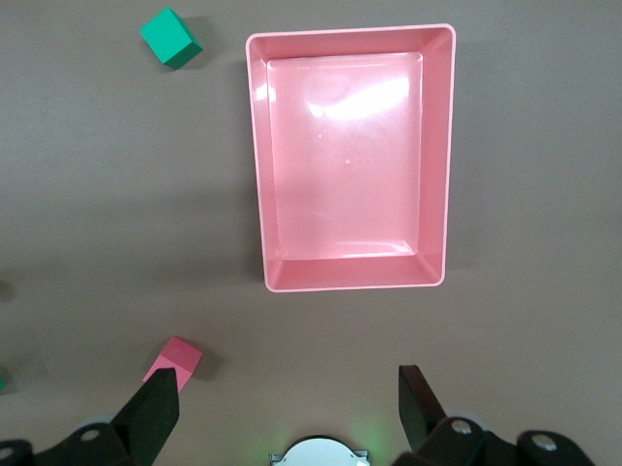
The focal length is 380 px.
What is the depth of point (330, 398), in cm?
67.4
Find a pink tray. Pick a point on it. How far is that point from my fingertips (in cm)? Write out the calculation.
Where the fingertips would meet: pixel (288, 371), depth ~ 16.4 cm
Pink tray: pixel (444, 156), depth ~ 47.0 cm
Ahead = object depth - fingertip depth = 47.0 - 16.4 = 30.6 cm
Right of the fingertips ~ 17.5 cm
Down from the fingertips ~ -15.7 cm
Total distance = sqrt(ahead**2 + right**2 + down**2) = sqrt(30.6**2 + 17.5**2 + (-15.7)**2) = 38.6 cm
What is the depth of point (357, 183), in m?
0.567
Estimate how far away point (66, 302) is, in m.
0.628
